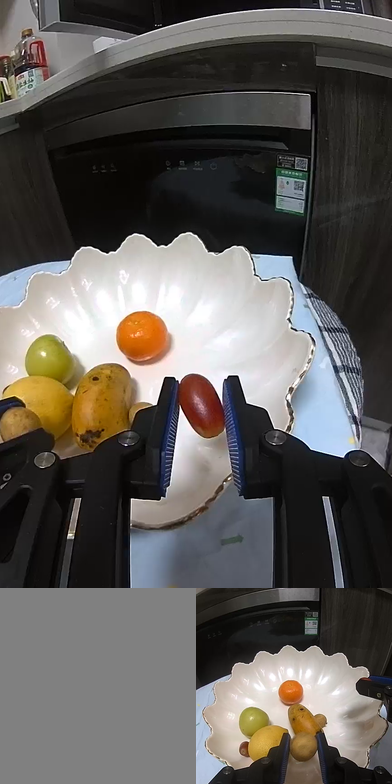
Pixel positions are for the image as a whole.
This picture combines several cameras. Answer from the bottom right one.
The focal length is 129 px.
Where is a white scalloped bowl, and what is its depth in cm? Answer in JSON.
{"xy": [305, 662], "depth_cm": 27.5}
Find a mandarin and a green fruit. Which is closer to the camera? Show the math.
Mandarin: pixel (291, 692), depth ≈ 21.9 cm
Green fruit: pixel (254, 721), depth ≈ 16.8 cm
Comparison: 16.8 < 21.9
Answer: green fruit
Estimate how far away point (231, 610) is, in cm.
29.3
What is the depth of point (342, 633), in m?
0.39
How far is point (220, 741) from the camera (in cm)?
14.3
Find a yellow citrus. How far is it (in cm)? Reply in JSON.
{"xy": [265, 742], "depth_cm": 13.5}
